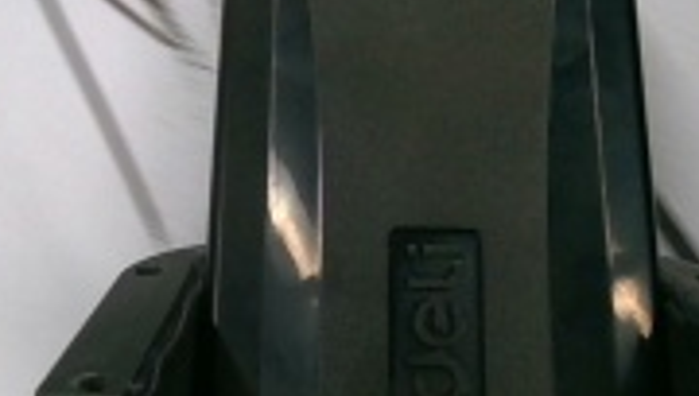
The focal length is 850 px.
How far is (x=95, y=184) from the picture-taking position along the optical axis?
0.402 ft

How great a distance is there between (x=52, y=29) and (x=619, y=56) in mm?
86

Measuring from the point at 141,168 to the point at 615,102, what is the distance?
6.9 centimetres

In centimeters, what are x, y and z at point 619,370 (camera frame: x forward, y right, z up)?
(7.8, 2.5, -1.6)

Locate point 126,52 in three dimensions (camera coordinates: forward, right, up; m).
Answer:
(0.130, -0.034, 0.022)

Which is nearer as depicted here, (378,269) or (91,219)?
(378,269)

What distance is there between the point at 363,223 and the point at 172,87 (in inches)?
2.28

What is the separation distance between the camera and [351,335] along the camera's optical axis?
0.258 ft

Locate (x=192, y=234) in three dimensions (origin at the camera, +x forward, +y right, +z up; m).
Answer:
(0.121, -0.023, -0.005)

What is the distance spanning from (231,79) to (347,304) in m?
0.026

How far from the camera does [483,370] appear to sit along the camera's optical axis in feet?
0.256

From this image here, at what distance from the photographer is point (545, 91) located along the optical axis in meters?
0.086

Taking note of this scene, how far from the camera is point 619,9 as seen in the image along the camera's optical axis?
0.292 ft

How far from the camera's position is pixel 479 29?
88 mm

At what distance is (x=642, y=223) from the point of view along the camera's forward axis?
3.26 inches

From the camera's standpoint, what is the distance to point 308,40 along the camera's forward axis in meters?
0.087

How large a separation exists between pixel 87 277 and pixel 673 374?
0.256 feet

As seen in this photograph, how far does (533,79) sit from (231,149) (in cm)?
3.1

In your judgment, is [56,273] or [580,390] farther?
[56,273]

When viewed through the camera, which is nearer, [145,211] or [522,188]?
[522,188]

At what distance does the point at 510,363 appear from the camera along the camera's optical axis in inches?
3.08
